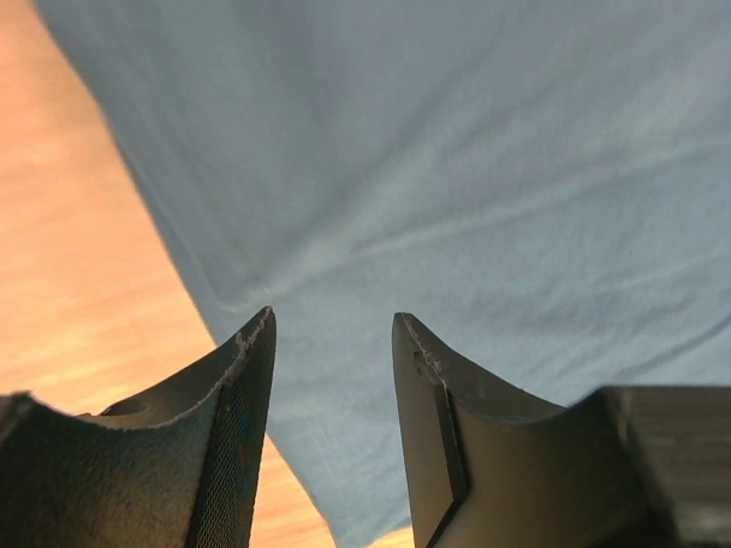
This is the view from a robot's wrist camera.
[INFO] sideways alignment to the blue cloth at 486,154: Right by 0.066 metres
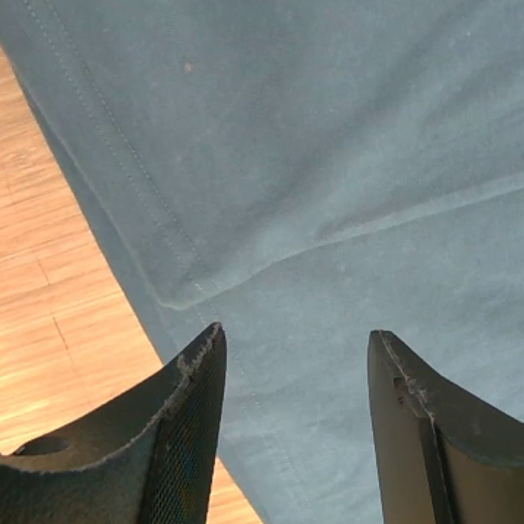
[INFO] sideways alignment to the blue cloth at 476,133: Right by 0.064 metres
